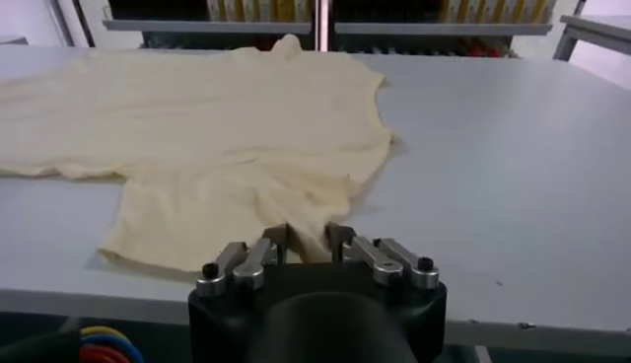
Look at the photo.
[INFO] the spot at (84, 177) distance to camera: 373 mm.
